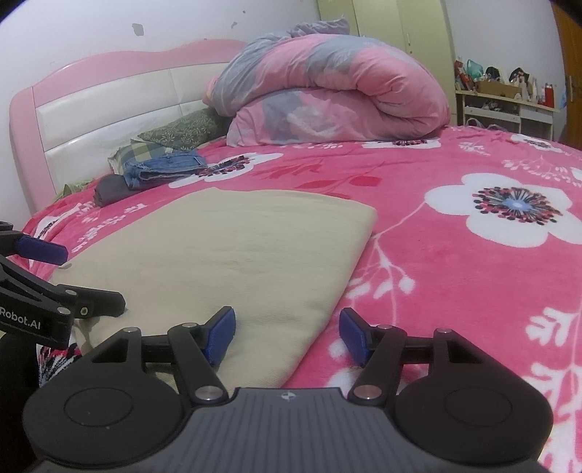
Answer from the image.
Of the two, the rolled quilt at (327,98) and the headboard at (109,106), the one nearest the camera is the rolled quilt.
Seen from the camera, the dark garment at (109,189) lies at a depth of 532 mm.
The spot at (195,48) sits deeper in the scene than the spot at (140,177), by 506 mm.
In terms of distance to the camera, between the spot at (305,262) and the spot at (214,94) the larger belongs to the spot at (214,94).
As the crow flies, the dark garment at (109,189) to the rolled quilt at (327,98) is 599 mm.
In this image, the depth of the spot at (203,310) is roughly 146 mm.
